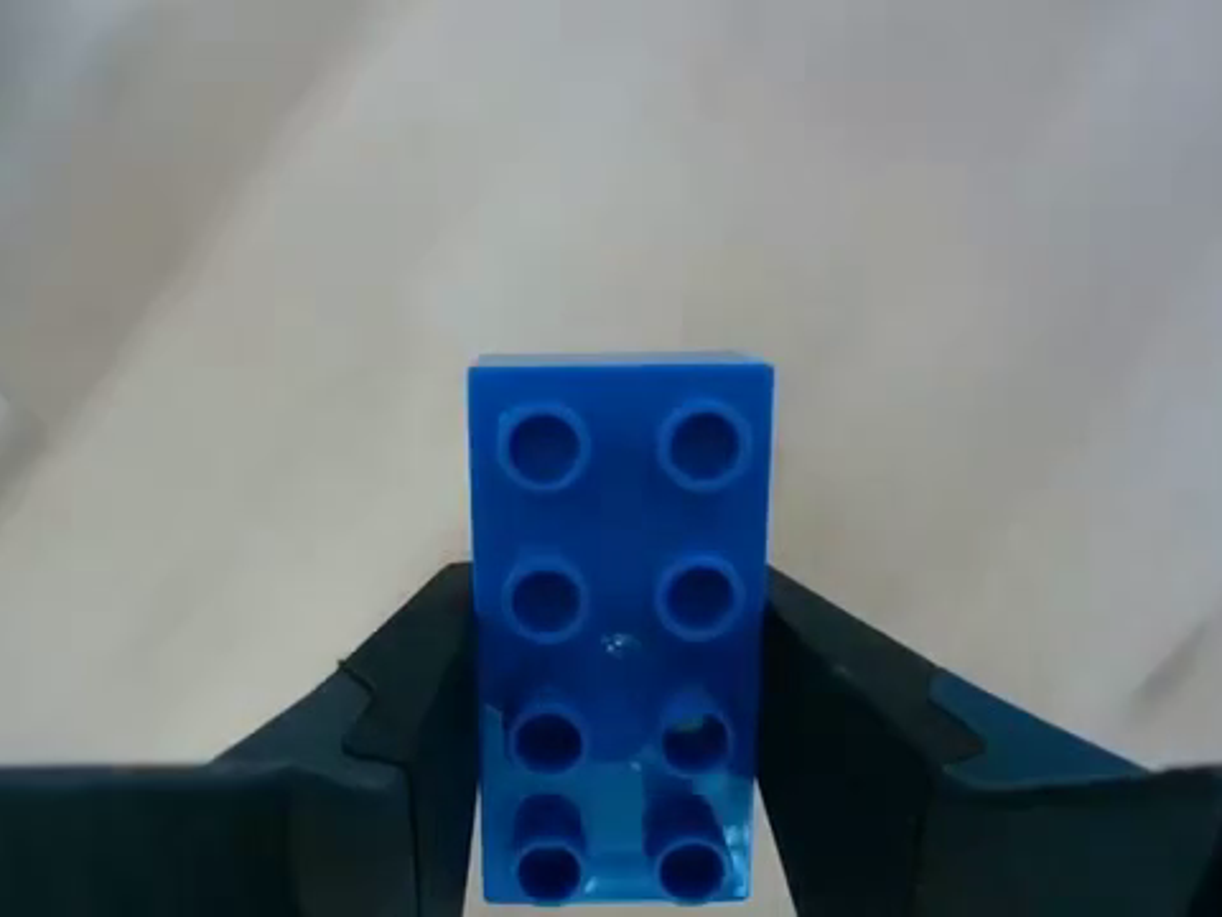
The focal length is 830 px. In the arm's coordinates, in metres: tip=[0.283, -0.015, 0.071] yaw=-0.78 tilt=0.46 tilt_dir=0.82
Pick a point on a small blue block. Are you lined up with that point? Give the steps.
Small blue block: pixel (617, 441)
Spot straight below the gripper: (603, 611)
Offset right in the picture: about -0.001 m
Offset up in the picture: about 0.019 m
Picture right, in the arm's axes = (cos(yaw), sin(yaw)) = (cos(-0.78), sin(-0.78)) = (0.711, -0.703)
Picture up, in the arm's axes = (-sin(yaw), cos(yaw)) = (0.703, 0.711)
Move = offset right * picture right + offset up * picture up = -0.001 * (0.711, -0.703) + 0.019 * (0.703, 0.711) = (0.013, 0.014) m
New position = tip + move = (0.283, -0.015) + (0.013, 0.014) = (0.296, -0.001) m
Distance to move = sqrt(0.013^2 + 0.014^2) = 0.019 m
Lined up (within 0.02 m)? 0.019 < 0.02, so yes
